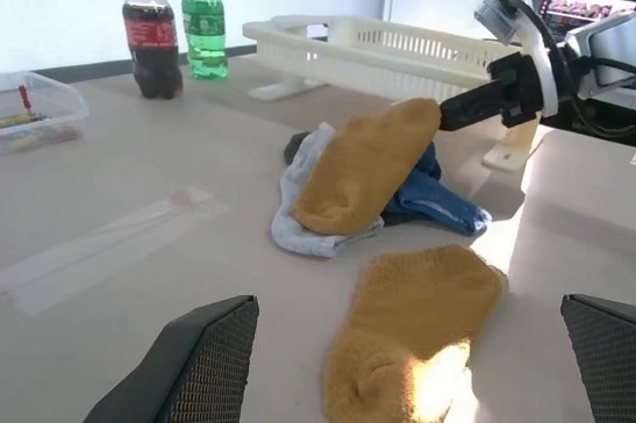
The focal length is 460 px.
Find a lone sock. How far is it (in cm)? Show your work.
Location: (408, 337)
Edge pixels: (348, 315), (464, 369)
Size in the image = sqrt((464 - 348)^2 + (369 - 315)^2) = 128 px
Actual size: about 8.0 cm
Distance from the camera = focal length * actual size / size in the image = 460 * 8.0 / 128 = 28.8 cm
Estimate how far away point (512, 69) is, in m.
0.397
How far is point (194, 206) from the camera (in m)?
0.402
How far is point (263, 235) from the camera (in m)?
0.375
